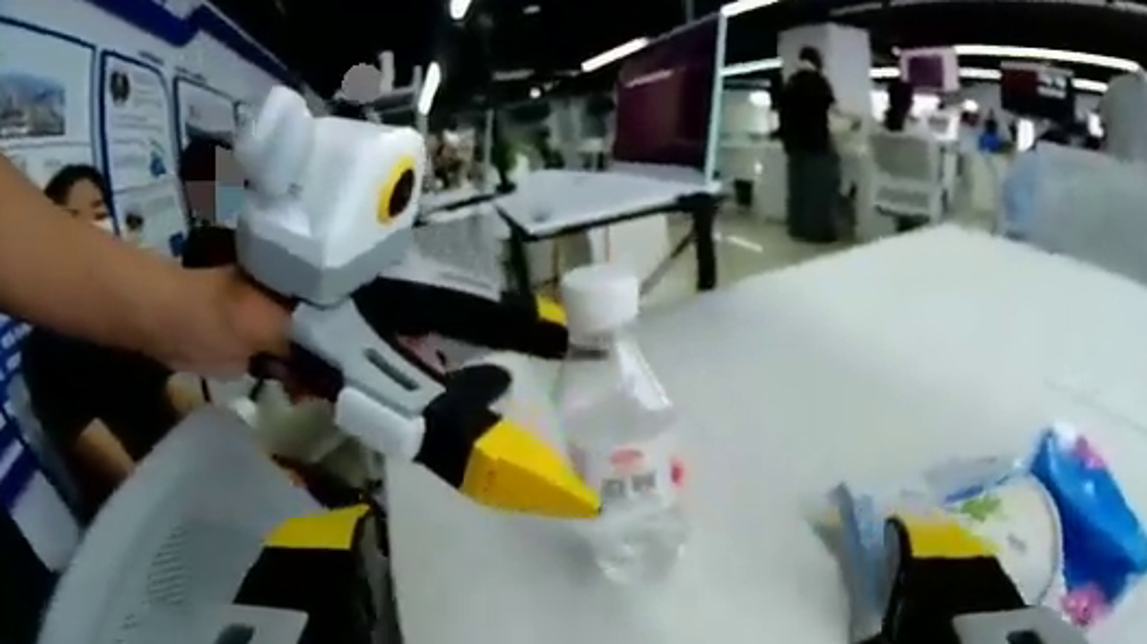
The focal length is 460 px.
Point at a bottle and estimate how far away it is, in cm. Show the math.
Location: (610, 397)
Opposite edges: (566, 434), (673, 411)
Apparent size = √((673 - 566)² + (434 - 411)²) = 109 px
Real size ≈ 4.6 cm
Depth = focal length · real size / apparent size = 460 · 4.6 / 109 = 19.4 cm
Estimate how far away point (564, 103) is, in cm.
490.5
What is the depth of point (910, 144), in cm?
210.9
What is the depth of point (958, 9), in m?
3.29
